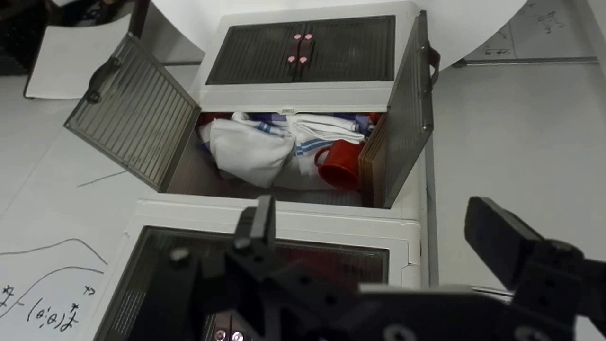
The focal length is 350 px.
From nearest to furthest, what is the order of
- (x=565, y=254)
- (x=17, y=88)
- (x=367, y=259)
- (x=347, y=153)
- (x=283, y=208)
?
(x=565, y=254)
(x=367, y=259)
(x=283, y=208)
(x=347, y=153)
(x=17, y=88)

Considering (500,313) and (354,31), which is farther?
(354,31)

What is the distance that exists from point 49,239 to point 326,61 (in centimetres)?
89.7

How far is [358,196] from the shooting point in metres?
0.821

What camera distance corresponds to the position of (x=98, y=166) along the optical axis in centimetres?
107.8

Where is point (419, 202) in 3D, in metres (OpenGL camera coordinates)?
(0.169, -0.046, -0.510)

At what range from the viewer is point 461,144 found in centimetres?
89.6

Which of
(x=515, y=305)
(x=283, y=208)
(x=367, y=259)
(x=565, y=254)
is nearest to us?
(x=515, y=305)

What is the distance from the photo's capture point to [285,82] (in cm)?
69.1

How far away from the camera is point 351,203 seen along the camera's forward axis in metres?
0.818

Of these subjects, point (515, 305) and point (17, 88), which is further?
point (17, 88)

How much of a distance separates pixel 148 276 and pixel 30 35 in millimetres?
1340

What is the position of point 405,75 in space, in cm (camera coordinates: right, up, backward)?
(14.2, 13.5, -48.5)

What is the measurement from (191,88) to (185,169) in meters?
0.173

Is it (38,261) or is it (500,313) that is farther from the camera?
(38,261)

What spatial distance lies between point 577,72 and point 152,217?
43.27 inches

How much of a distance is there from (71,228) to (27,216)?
176 millimetres

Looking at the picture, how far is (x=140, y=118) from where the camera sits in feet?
1.921

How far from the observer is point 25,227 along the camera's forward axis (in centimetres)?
100.4

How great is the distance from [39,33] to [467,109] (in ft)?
5.242

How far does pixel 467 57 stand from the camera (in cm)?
102.0

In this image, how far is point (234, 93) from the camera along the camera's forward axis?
0.704 m

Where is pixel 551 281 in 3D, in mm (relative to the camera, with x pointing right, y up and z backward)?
(66, -29, -92)
